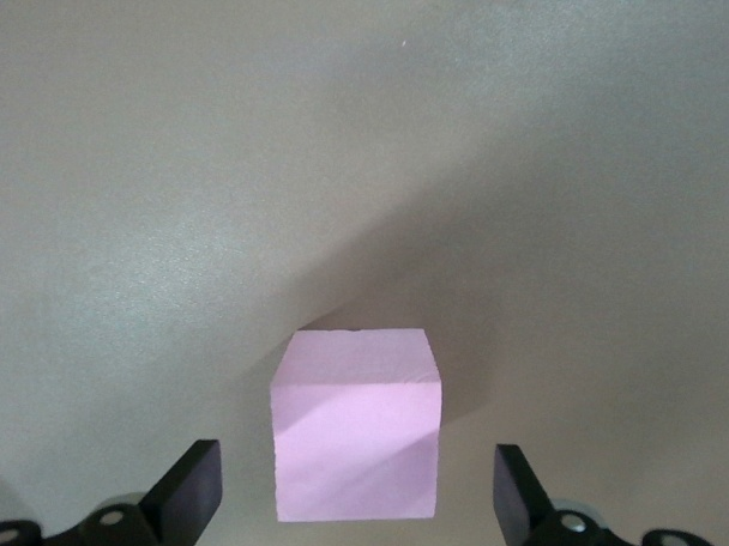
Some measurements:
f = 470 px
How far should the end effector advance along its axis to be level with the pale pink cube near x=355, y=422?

The pale pink cube near x=355, y=422 is 0.010 meters ahead.

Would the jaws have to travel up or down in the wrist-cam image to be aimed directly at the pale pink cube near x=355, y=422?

Up, as the camera sees it.

